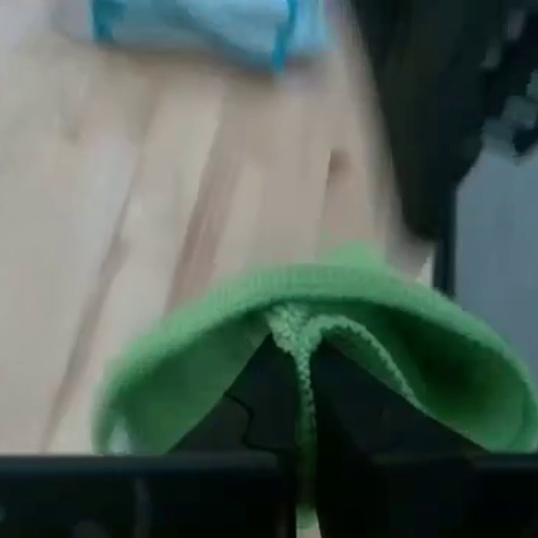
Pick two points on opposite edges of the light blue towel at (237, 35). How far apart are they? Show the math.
Actual size ≈ 19.3 cm
Edge pixels: (94, 35), (328, 35)
Size in pixels = 328 - 94 = 234 px
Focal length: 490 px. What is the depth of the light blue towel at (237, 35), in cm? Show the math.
Depth = focal length * actual size / size in pixels = 490 * 19.3 / 234 = 40.4 cm
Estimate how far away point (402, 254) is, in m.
0.360
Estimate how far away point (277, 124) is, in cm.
38.7
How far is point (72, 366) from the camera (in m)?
0.288
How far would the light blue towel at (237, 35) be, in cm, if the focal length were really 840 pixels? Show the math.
Depth = focal length * actual size / size in pixels = 840 * 19.3 / 234 = 69.3 cm
